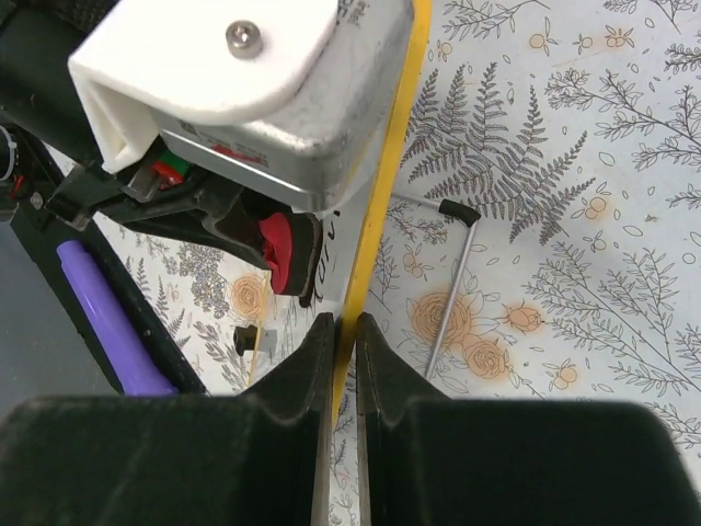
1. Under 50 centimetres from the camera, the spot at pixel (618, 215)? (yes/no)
Yes
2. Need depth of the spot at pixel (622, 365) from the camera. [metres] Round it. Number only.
0.26
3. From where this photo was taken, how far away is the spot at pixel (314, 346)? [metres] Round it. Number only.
0.11
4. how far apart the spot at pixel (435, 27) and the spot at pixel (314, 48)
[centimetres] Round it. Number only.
26
